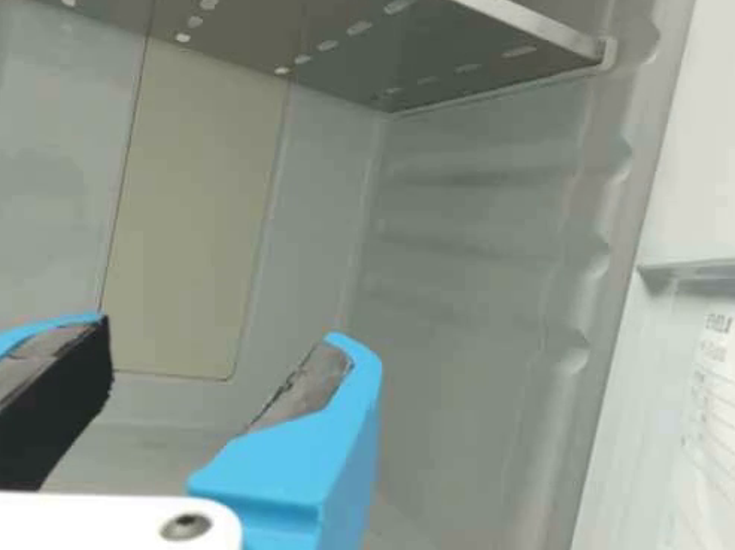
* **the grey shelf at pixel (321, 9) range from camera:** 32.1 centimeters
* **camera range to the spot at pixel (219, 307):** 50.8 centimeters
* **the spot at pixel (391, 520) depth estimate:** 39.8 centimeters
